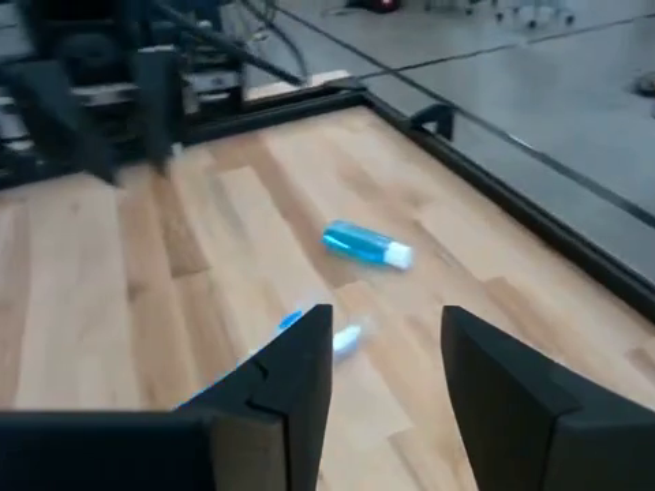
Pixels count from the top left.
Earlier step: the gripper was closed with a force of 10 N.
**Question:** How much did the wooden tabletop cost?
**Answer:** Can't tell from the photo.

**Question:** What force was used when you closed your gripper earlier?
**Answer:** The gripper was closed with a force of 10 N.

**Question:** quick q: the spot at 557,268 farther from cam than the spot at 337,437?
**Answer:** Yes.

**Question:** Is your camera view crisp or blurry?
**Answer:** Somewhat blurry.

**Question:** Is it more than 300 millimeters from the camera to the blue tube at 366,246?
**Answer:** Yes.

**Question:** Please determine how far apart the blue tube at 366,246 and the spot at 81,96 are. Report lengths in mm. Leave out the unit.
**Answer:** 267

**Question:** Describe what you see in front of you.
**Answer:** Black gripper fingers reach over a wooden tabletop holding a small blue bottle-like item with a white end and another blue and white item, with dark robotic equipment at the upper left and a grey floor beyond.

